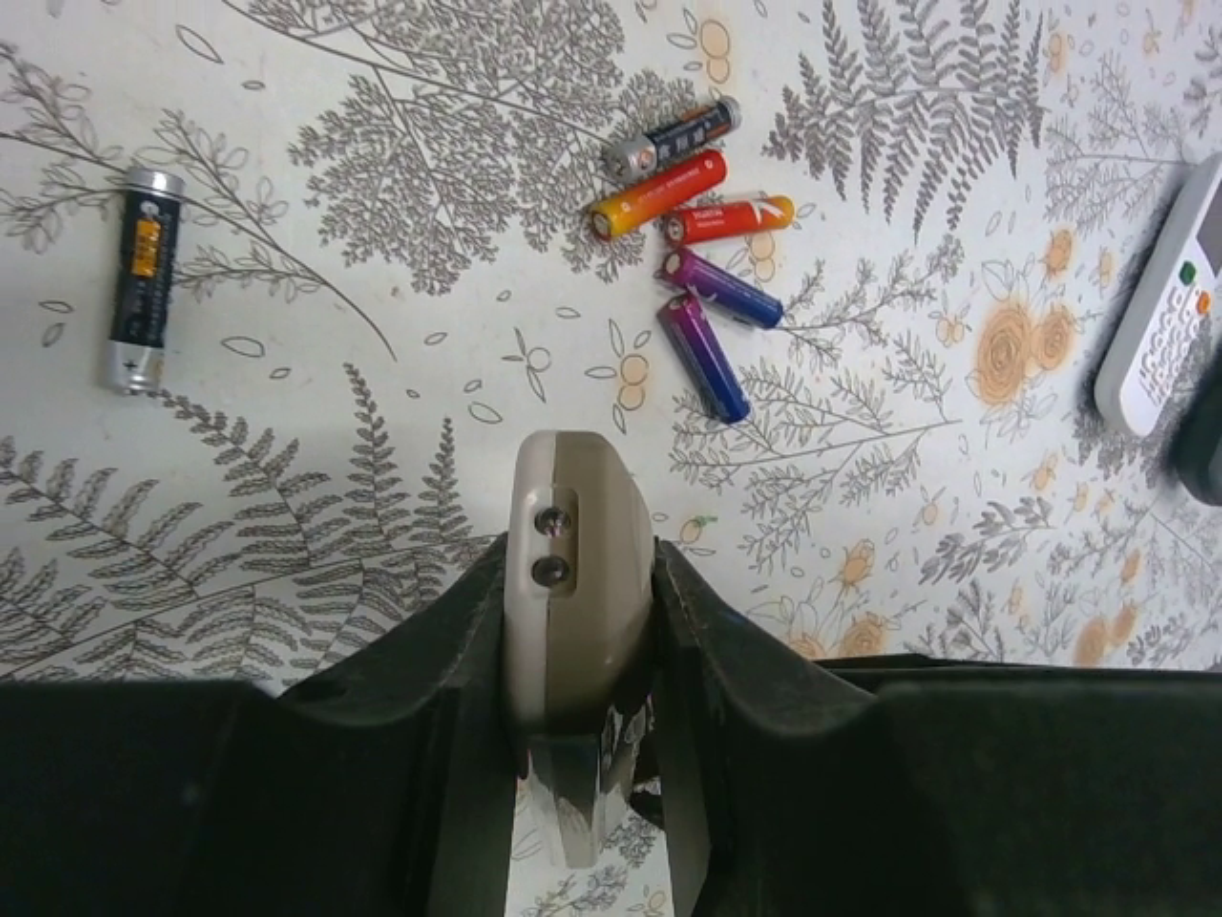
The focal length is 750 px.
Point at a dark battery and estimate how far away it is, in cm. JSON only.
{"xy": [155, 191], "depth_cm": 14.0}
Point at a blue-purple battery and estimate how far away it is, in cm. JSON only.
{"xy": [680, 316], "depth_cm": 21.4}
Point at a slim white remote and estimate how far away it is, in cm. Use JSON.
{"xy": [1169, 304], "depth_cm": 35.4}
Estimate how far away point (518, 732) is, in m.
0.102
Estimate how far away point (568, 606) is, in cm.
10.0
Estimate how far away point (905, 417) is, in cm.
29.3
